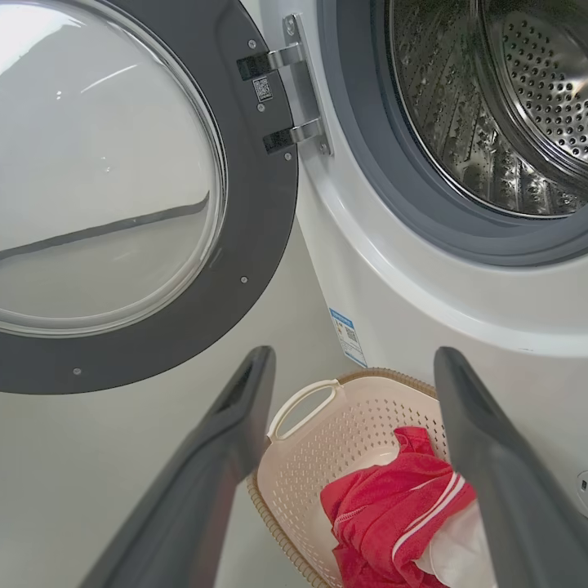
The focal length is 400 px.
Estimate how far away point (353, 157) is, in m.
0.413
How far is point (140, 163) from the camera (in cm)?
36.6
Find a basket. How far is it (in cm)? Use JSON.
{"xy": [340, 442], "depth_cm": 50.2}
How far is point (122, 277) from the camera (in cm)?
40.3
